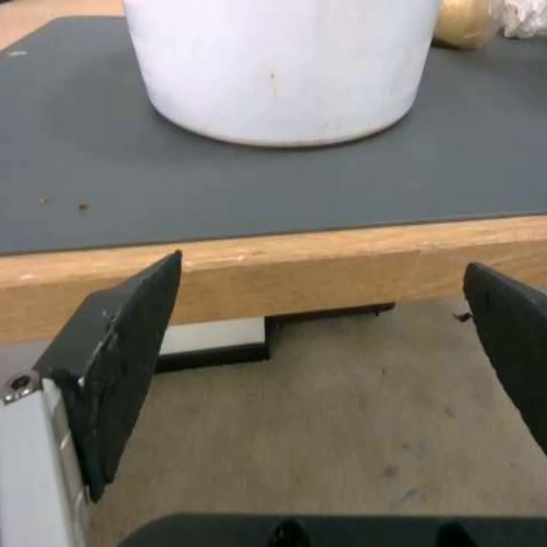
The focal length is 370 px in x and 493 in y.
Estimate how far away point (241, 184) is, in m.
0.18
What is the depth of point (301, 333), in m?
1.19
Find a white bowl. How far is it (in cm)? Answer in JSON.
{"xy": [267, 73], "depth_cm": 17.3}
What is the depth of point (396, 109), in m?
0.22
